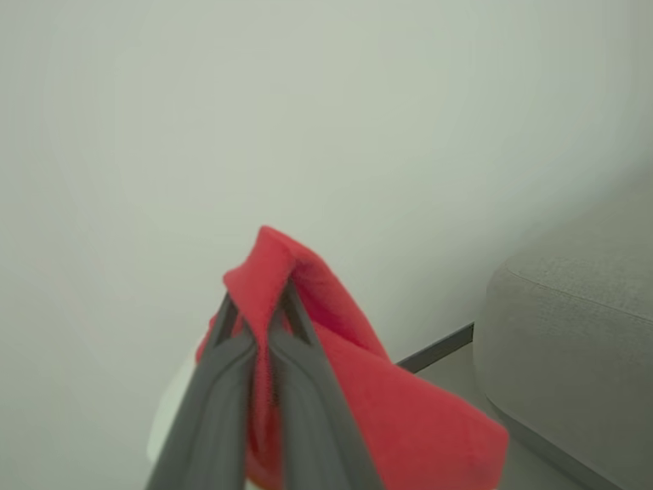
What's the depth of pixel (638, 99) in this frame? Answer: Pixel (638, 99) sits about 115.0 cm away.
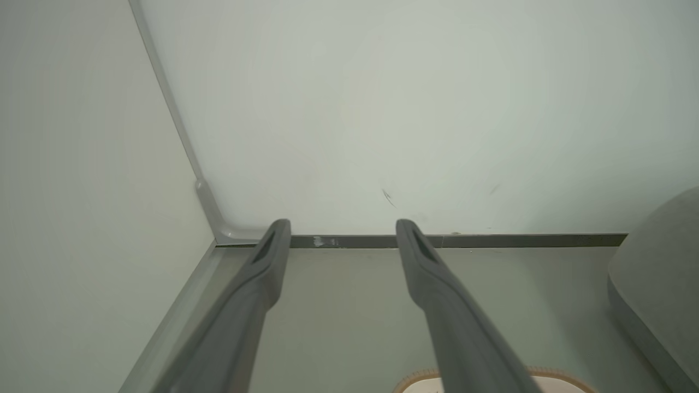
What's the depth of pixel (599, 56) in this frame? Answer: Pixel (599, 56) sits about 50.1 cm away.
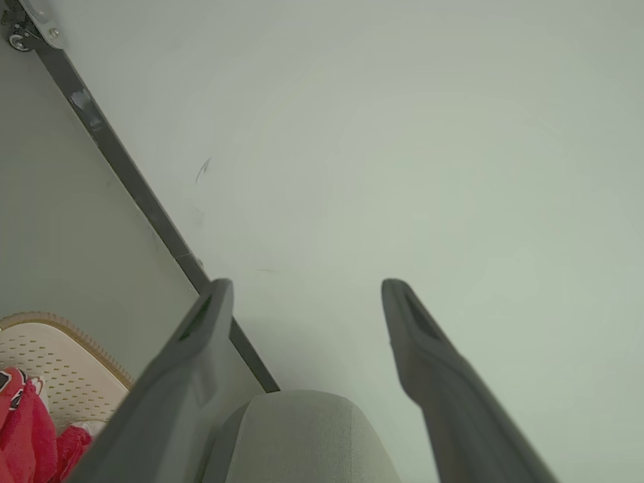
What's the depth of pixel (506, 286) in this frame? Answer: Pixel (506, 286) sits about 86.1 cm away.
